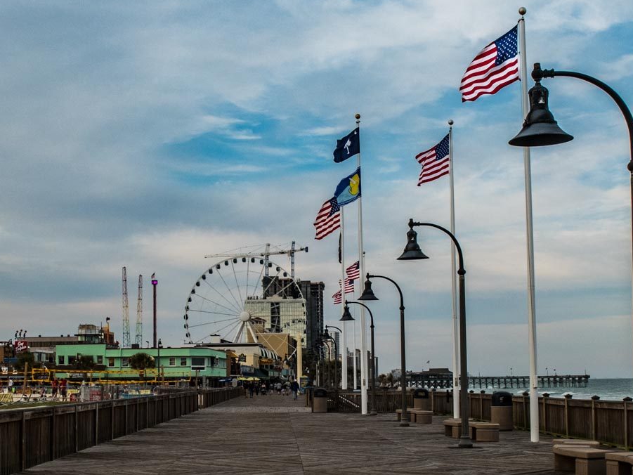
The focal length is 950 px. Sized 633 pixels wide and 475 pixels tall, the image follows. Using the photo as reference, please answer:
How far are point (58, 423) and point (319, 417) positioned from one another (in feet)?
76.9

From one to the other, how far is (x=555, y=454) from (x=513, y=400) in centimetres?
1360

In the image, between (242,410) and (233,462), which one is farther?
(242,410)

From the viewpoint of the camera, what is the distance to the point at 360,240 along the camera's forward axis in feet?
144

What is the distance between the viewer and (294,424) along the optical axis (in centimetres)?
3343

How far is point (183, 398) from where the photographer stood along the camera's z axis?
43.4 meters

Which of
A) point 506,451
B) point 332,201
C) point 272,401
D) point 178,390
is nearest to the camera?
point 506,451

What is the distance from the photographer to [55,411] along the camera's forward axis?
18.5 m

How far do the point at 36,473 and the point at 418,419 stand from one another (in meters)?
20.3

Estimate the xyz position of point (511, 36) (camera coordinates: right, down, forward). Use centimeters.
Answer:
(477, -490, 2359)

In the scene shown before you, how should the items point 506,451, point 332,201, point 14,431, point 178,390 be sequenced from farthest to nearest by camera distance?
point 178,390 → point 332,201 → point 506,451 → point 14,431

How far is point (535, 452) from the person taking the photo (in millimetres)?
20257

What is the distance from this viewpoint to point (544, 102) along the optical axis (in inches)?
481

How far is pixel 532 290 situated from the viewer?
23.9 metres

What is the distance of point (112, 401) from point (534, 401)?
10.7 m

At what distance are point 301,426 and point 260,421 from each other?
136 inches

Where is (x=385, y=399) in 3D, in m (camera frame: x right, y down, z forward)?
(3.49, 8.23, 48.47)

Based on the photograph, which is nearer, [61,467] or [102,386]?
[61,467]

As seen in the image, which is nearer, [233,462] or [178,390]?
[233,462]

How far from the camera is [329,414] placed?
44.6 meters

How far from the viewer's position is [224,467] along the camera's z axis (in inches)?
672

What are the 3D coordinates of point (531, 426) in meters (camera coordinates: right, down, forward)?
(5.21, 4.59, 23.27)

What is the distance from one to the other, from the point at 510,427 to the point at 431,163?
8998 mm
